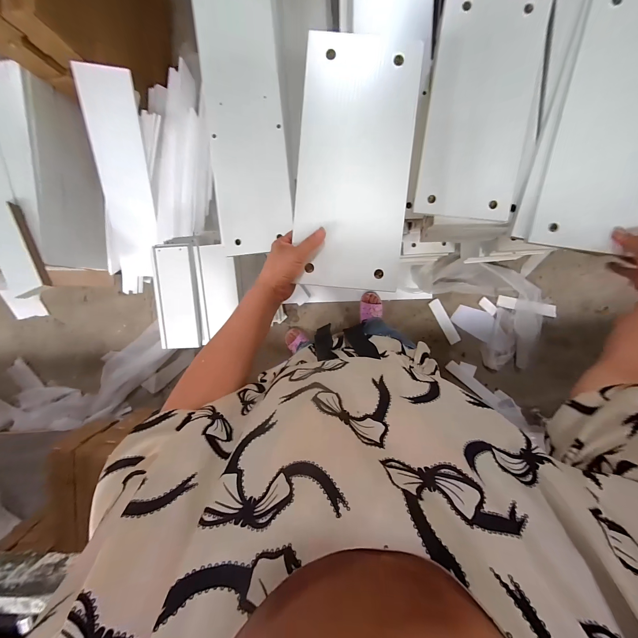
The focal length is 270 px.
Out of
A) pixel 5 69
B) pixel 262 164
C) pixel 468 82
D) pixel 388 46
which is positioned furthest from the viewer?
pixel 5 69

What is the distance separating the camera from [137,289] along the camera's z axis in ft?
3.94

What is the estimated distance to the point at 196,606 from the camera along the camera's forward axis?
124mm

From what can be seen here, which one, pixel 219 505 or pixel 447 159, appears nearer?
pixel 219 505

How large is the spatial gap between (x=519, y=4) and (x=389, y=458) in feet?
2.32

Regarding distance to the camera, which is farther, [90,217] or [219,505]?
[90,217]

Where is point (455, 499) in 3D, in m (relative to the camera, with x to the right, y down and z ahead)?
(0.084, 0.111, 0.166)

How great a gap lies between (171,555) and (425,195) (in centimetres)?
55.1

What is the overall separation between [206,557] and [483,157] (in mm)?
636

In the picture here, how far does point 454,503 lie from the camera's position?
16.5 cm

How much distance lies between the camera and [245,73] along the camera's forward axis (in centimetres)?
57.1

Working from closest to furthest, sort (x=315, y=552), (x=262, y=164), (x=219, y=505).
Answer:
(x=315, y=552), (x=219, y=505), (x=262, y=164)

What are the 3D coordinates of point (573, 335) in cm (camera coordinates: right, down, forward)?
(113.0, 7.5, 119.4)

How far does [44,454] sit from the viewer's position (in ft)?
4.76

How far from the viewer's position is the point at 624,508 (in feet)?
0.54

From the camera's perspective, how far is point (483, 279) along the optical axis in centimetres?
123.1

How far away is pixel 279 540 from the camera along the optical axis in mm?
141

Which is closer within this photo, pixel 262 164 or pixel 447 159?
pixel 447 159

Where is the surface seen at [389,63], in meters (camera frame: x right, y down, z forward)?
(0.101, -0.365, 0.385)

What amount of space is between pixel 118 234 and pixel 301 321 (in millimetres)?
835

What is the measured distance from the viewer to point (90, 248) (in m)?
1.18

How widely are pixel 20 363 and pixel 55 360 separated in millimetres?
221

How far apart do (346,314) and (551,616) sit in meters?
1.20
